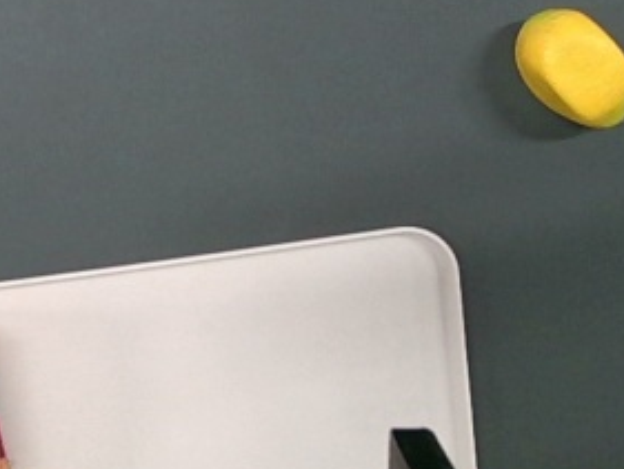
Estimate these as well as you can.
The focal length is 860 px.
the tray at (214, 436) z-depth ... 0.585 metres
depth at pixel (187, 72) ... 0.525 metres
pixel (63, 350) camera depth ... 0.558 metres
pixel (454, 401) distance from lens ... 0.599 metres
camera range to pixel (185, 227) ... 0.548 metres
